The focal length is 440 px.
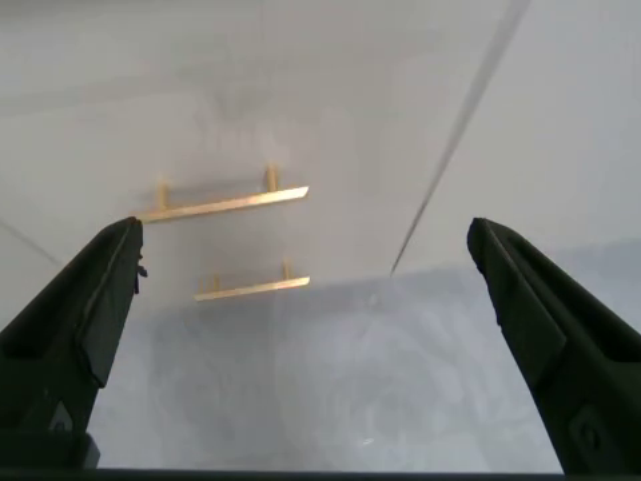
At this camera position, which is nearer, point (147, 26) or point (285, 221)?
point (147, 26)

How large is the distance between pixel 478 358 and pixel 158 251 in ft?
1.769

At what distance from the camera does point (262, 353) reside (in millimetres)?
732

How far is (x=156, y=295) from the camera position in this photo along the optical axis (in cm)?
67.1

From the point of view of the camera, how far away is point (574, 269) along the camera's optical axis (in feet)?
2.600

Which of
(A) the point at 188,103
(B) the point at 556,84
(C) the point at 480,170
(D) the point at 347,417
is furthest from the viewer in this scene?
(D) the point at 347,417

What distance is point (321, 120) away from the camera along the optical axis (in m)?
0.357

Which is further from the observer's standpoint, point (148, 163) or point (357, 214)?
point (357, 214)

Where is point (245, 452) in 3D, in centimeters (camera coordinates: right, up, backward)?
(-12.3, -34.2, -69.4)

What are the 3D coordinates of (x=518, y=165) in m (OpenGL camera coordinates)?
(0.216, 0.083, -0.502)

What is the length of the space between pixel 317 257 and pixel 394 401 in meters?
0.284

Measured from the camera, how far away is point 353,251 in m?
0.635

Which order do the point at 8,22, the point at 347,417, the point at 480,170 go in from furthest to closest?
the point at 347,417 → the point at 480,170 → the point at 8,22

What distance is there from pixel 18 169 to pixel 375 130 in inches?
11.54

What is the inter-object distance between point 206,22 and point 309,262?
42.6 cm

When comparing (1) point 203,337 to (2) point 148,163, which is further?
(1) point 203,337

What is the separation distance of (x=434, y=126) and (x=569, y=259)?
0.526m

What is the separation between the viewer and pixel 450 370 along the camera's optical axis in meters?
0.735

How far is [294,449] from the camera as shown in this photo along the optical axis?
701 mm

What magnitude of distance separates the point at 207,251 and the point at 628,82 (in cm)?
45.6

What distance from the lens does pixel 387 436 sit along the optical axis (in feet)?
2.339

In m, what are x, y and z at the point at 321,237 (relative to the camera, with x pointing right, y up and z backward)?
(-0.001, 0.005, -0.564)

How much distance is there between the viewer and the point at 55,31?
22.6cm
